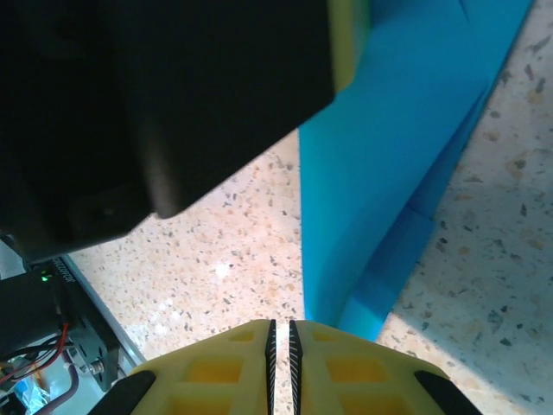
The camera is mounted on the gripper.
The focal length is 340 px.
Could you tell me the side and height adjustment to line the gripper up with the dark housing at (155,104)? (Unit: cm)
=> Left by 1.8 centimeters, up by 6.5 centimeters.
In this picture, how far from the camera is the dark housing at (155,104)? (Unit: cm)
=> Around 4.6 centimeters.
